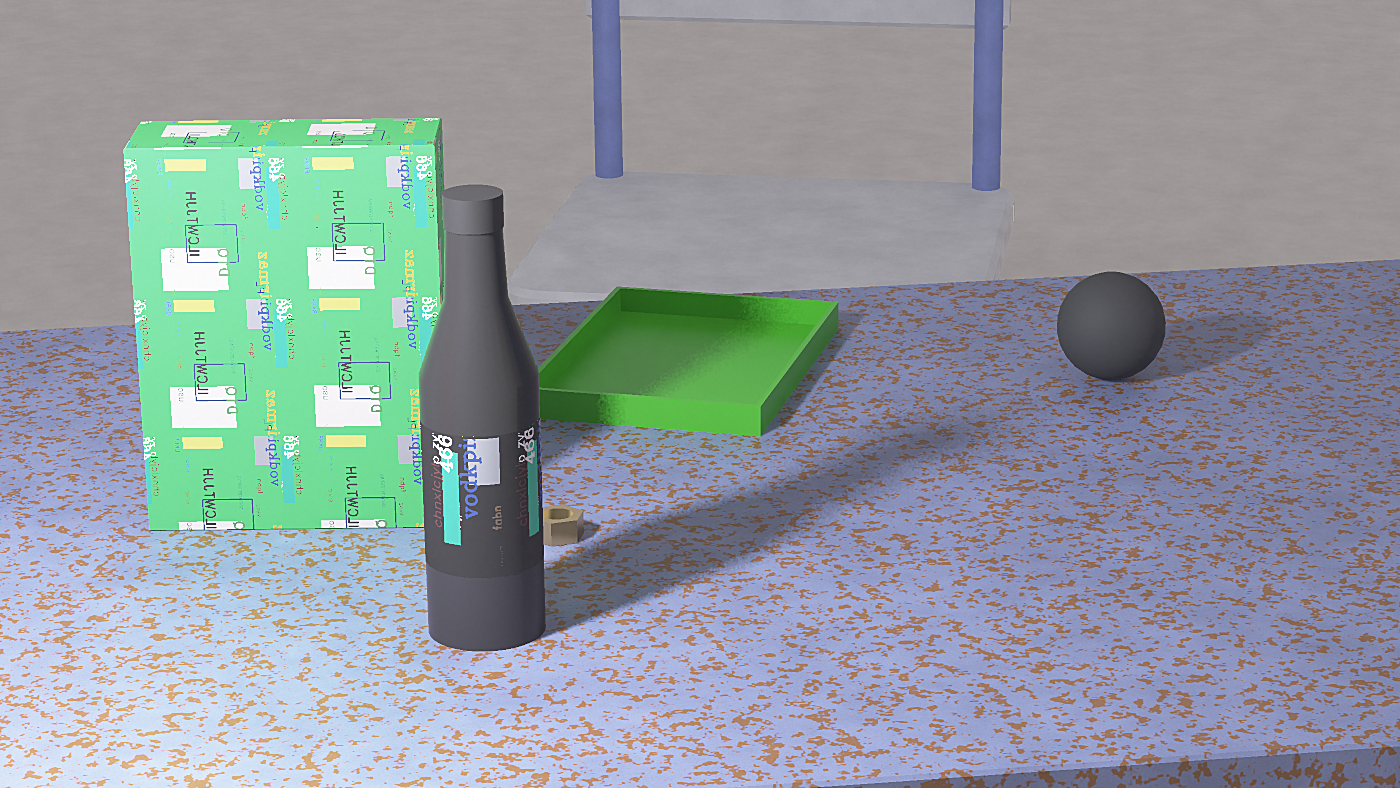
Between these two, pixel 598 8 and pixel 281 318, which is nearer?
pixel 281 318

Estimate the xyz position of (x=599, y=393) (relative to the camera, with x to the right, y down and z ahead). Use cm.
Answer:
(-6.0, 0.0, 201.7)

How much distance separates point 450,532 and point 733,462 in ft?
1.016

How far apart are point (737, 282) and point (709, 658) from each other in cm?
138.9

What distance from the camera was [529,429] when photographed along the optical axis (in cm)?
167.7

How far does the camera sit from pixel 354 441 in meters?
1.845

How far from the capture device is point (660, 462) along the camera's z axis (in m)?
1.957

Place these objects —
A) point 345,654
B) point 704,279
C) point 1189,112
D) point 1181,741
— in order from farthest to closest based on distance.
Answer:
point 1189,112 → point 704,279 → point 345,654 → point 1181,741

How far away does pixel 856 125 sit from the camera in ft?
17.733

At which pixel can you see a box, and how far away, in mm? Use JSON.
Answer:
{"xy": [284, 318], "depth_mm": 1822}

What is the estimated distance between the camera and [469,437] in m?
1.663

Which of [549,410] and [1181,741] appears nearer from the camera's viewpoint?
[1181,741]

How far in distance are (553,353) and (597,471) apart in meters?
0.164

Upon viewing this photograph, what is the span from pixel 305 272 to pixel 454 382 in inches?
7.52

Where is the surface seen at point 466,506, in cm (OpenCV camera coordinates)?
(-11.6, 5.6, 167.5)

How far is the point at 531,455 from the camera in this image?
1.682m

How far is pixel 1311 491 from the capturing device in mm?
1902

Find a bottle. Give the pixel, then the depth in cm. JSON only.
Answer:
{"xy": [480, 444], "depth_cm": 166.4}

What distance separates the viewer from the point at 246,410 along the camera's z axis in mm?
1839
